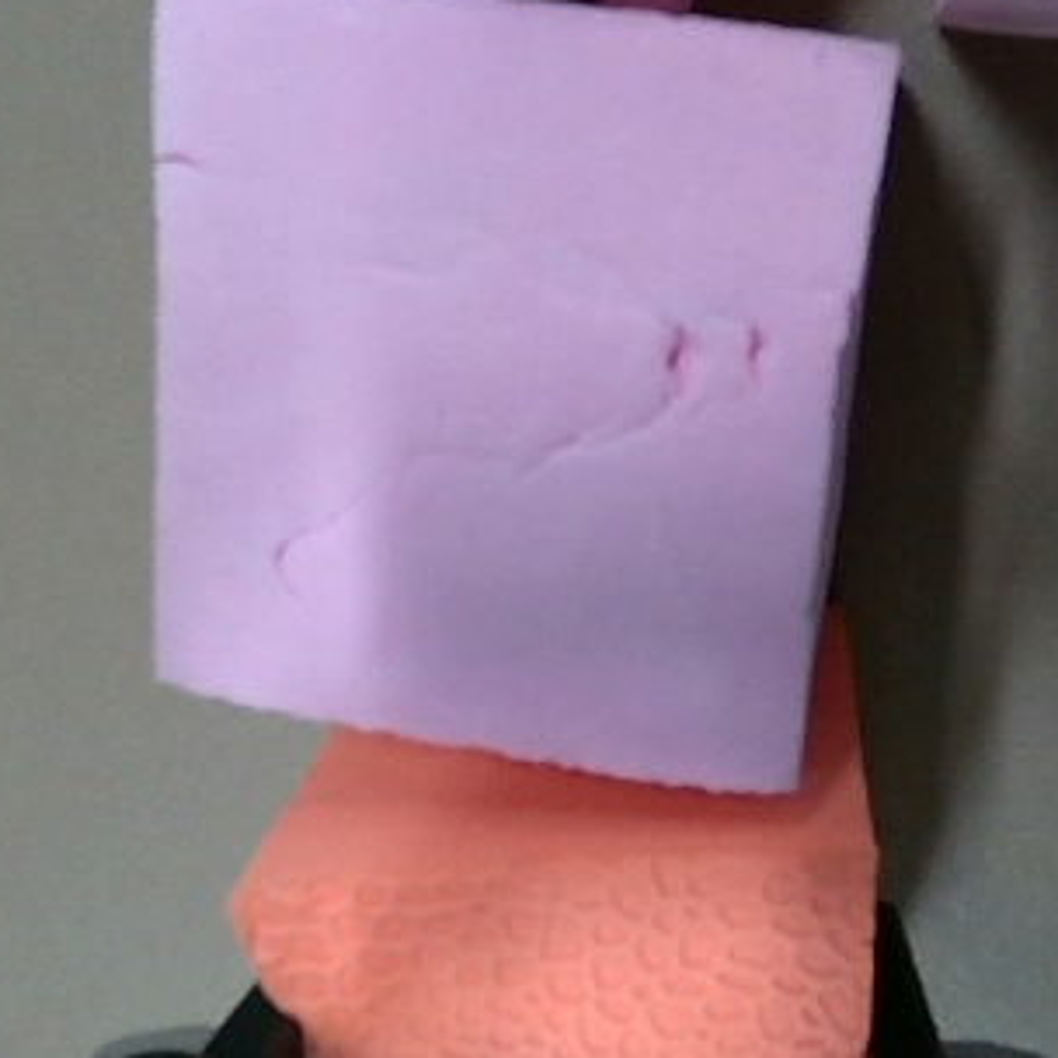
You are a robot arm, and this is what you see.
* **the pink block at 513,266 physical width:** 5.8 cm
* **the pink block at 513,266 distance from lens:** 10.8 cm
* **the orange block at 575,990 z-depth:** 11.9 cm
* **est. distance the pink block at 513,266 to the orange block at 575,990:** 6.3 cm
